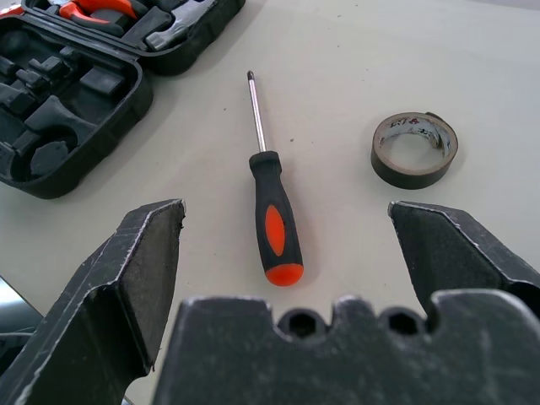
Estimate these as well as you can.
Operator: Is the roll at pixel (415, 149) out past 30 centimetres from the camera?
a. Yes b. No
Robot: b
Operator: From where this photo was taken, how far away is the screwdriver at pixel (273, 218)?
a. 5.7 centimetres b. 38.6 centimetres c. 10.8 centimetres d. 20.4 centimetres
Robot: d
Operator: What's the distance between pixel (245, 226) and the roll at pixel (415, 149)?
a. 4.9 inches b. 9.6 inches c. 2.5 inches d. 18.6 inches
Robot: a
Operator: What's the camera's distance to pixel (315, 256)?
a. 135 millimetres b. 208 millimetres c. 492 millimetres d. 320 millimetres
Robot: b
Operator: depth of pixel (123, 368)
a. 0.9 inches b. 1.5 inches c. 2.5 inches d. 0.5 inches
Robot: c
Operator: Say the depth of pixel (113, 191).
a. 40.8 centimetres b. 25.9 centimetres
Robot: b
